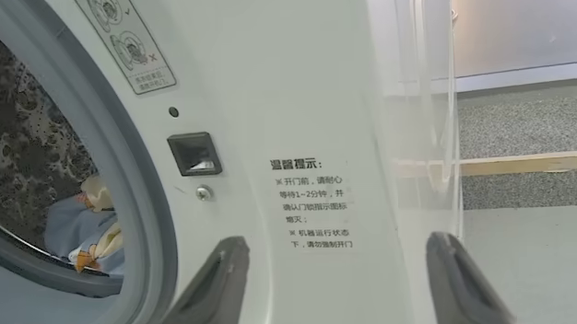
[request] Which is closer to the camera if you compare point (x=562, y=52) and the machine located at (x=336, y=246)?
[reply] The machine located at (x=336, y=246).
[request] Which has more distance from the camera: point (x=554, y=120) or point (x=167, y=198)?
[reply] Point (x=554, y=120).
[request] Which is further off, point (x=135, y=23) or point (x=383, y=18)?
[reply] Point (x=135, y=23).
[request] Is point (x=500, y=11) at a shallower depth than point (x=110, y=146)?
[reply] No.
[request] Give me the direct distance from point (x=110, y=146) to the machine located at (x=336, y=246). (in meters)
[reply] 0.129 m.
